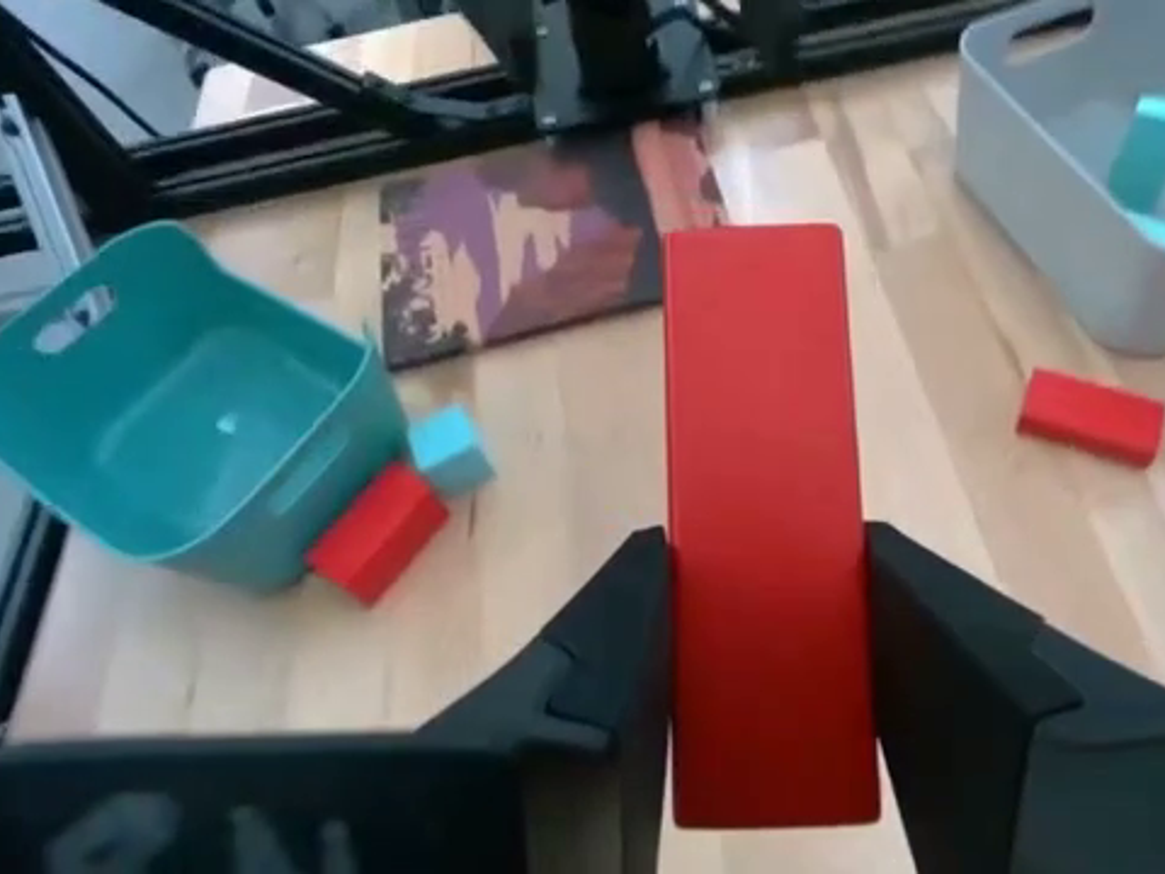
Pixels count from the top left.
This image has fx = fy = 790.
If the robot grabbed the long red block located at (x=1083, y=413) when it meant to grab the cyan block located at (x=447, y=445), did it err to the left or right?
Right.
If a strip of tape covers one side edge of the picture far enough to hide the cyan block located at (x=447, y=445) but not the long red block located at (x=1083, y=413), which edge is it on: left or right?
Left.
